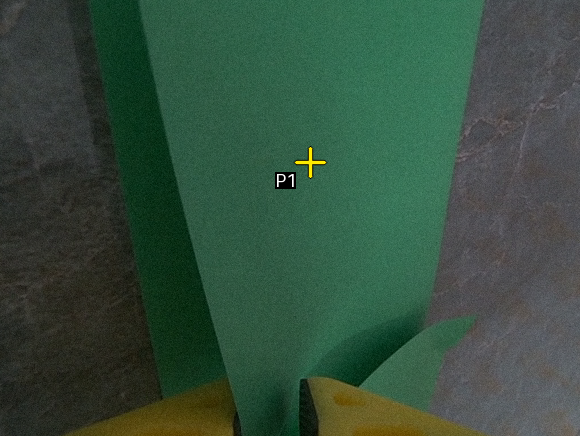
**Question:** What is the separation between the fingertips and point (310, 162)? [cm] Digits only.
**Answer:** 4.9

